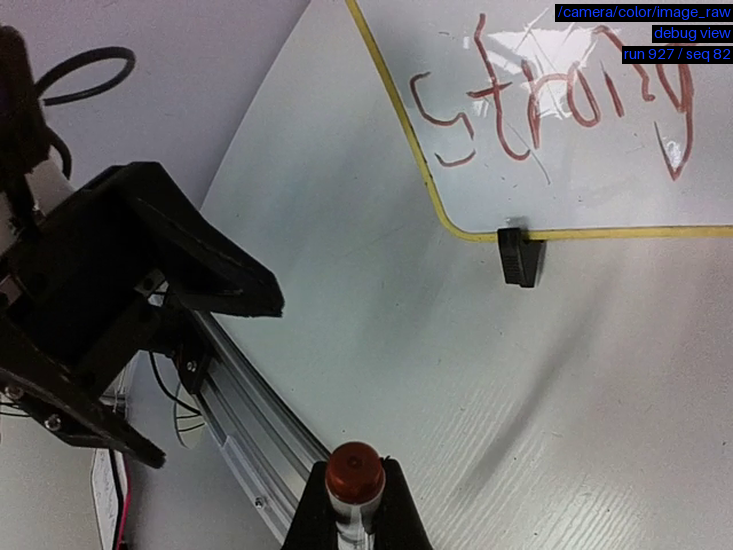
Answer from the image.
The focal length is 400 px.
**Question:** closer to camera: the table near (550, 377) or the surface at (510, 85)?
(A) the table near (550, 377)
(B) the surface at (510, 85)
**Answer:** B

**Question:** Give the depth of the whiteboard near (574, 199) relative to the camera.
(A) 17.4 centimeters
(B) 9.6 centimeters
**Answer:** A

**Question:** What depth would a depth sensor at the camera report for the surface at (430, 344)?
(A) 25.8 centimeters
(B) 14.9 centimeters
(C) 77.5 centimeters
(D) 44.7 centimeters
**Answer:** A

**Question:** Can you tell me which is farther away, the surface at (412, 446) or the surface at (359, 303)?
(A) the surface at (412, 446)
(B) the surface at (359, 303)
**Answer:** B

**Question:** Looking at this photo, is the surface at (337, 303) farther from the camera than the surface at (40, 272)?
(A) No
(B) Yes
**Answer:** B

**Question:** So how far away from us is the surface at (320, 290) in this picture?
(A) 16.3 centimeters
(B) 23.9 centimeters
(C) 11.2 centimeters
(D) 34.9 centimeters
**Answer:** D

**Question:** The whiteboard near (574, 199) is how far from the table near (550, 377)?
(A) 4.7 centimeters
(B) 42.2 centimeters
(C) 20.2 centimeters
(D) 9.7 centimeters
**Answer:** D

